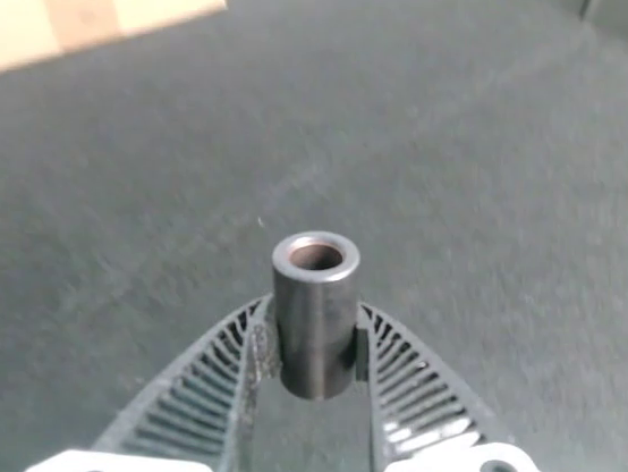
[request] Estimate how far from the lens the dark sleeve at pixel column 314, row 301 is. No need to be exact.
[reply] Its depth is about 12 cm.
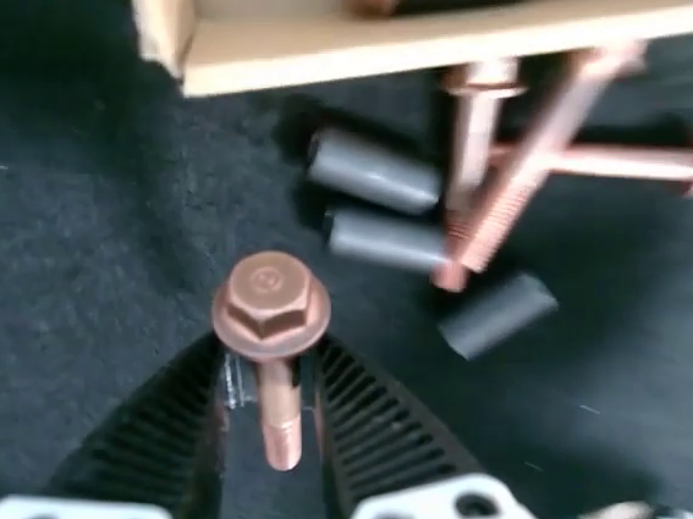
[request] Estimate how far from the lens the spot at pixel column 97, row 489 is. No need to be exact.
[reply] Its depth is about 8 cm.
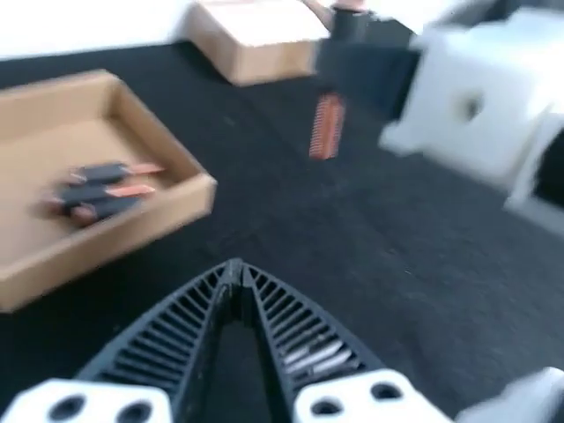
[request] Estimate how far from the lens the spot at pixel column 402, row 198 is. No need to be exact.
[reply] Its depth is about 41 cm.
